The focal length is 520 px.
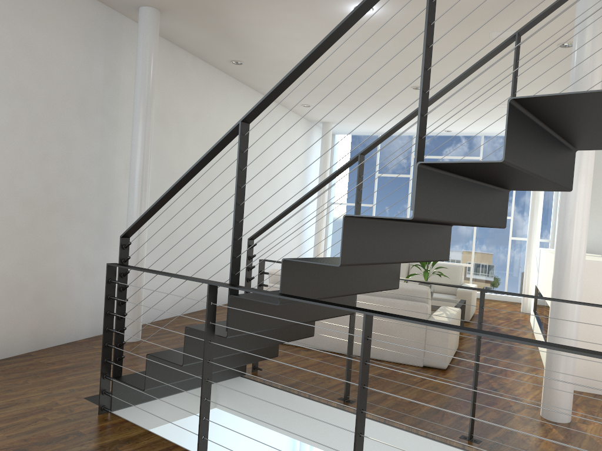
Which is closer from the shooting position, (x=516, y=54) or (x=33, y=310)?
(x=516, y=54)

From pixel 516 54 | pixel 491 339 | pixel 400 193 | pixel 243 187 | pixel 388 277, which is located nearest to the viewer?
pixel 243 187

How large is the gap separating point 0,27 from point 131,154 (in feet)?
3.60

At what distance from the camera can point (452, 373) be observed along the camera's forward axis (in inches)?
140

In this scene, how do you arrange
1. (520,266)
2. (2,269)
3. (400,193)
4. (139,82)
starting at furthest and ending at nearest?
(400,193) > (520,266) > (139,82) > (2,269)

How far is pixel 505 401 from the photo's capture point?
303 centimetres

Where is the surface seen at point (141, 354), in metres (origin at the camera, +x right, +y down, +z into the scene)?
(-1.06, 0.77, 3.47)

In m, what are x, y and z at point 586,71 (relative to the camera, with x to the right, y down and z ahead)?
(1.47, -0.86, 2.68)

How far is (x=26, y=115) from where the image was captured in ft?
10.5

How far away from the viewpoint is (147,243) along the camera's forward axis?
14.3 ft

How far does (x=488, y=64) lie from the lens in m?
4.45

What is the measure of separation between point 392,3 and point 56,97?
2258 mm

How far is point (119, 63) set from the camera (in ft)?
12.8

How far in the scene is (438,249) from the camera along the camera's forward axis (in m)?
2.32

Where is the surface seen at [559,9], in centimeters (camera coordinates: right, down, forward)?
(163, -145, 328)

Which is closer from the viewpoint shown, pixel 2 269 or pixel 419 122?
pixel 419 122

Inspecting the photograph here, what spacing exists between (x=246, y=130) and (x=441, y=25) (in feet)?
7.61

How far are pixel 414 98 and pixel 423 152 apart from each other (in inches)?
177

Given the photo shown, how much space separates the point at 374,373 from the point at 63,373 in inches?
74.5

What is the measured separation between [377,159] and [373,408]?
5.99 meters

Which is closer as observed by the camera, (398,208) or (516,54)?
(516,54)

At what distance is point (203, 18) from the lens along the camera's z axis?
12.6 ft

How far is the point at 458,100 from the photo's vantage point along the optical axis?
226 inches
